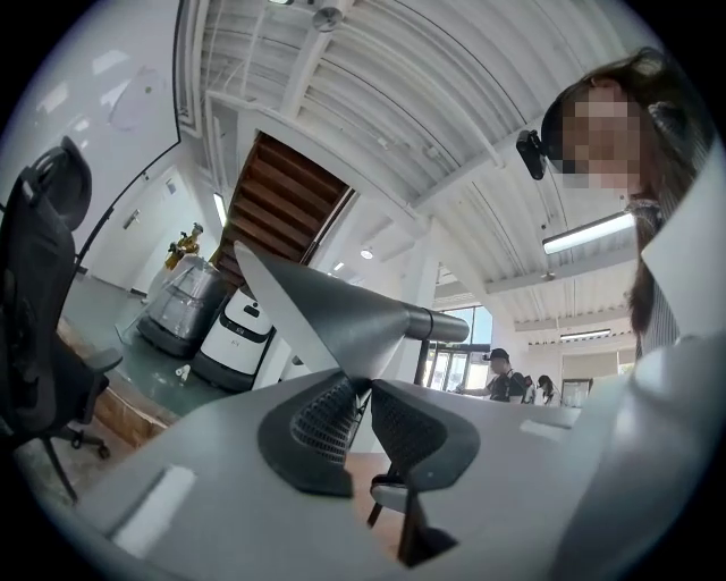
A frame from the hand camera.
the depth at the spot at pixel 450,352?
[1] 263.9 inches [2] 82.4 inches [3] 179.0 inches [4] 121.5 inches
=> [1] 263.9 inches
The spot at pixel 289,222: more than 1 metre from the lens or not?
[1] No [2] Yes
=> [2] Yes
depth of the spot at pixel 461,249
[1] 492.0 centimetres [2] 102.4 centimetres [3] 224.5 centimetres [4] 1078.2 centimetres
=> [3] 224.5 centimetres
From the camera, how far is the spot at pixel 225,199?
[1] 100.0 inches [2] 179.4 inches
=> [1] 100.0 inches
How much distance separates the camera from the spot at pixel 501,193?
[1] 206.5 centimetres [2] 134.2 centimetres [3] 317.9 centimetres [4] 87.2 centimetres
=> [2] 134.2 centimetres
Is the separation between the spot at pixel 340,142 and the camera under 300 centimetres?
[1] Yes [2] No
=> [1] Yes
